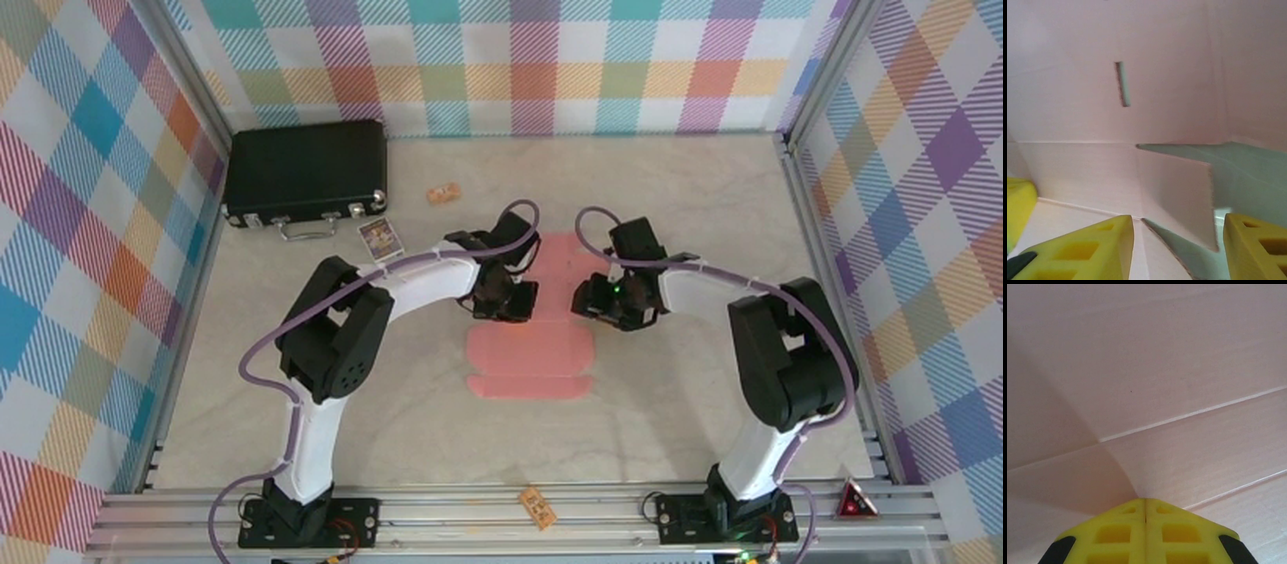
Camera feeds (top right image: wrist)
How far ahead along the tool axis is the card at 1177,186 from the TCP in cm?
~1.8 cm
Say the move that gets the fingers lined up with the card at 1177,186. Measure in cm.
0.0 cm to the left / 0.6 cm up
